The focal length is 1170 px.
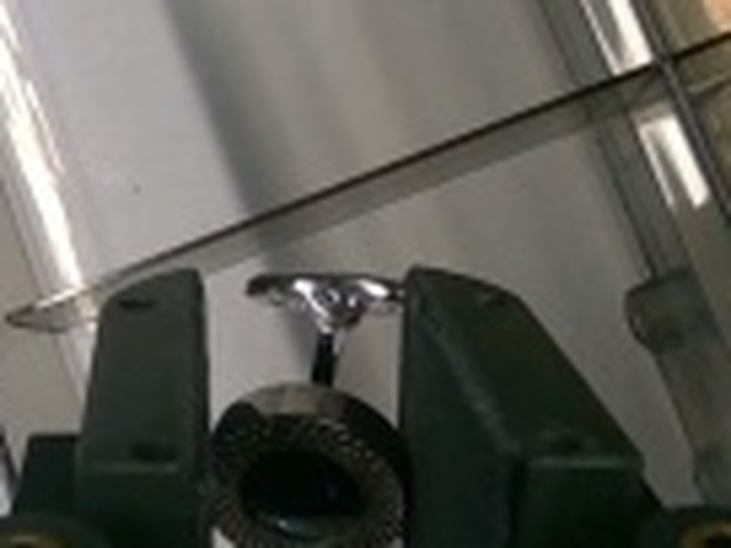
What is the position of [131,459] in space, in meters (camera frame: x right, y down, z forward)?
(-0.016, 0.012, 0.076)

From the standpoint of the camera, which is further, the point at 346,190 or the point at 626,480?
the point at 346,190

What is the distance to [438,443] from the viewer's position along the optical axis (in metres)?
0.091

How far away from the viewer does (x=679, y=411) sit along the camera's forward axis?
191 mm

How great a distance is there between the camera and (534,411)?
0.083 m

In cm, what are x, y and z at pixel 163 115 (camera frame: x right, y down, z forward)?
(-3.4, -2.7, 19.4)

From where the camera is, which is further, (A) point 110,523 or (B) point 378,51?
(B) point 378,51

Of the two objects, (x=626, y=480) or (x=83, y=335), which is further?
(x=83, y=335)

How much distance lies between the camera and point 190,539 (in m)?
0.076

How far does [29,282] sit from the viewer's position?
0.626 feet

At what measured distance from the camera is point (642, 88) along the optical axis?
0.189 m

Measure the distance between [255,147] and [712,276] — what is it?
74 mm

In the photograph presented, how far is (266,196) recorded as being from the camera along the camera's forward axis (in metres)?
0.194

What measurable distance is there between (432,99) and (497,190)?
0.060 feet

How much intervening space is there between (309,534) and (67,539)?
26 mm

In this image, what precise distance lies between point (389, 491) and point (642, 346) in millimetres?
108

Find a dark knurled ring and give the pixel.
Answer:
(303, 480)

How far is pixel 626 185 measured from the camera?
19.3 cm
